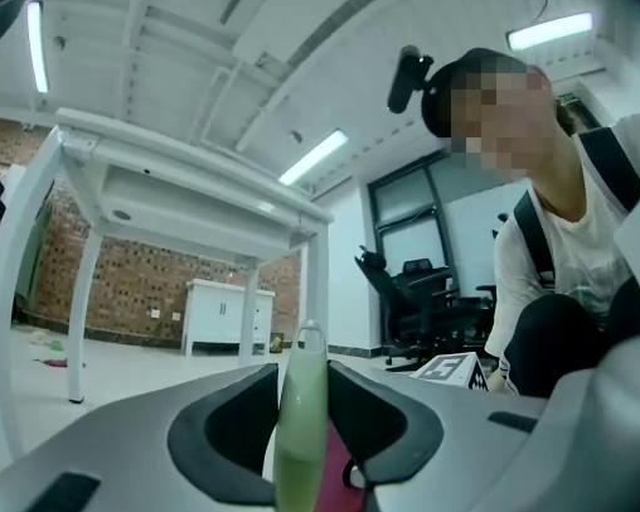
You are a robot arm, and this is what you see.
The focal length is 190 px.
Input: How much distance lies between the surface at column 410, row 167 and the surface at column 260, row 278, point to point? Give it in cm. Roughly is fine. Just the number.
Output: 287
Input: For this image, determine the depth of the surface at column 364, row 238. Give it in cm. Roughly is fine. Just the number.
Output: 264
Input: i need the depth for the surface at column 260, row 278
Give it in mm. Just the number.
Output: 2834
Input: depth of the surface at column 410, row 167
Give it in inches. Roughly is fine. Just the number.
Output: 106
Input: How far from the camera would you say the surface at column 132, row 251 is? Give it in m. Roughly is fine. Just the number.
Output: 1.62
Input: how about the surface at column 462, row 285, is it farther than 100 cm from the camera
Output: yes
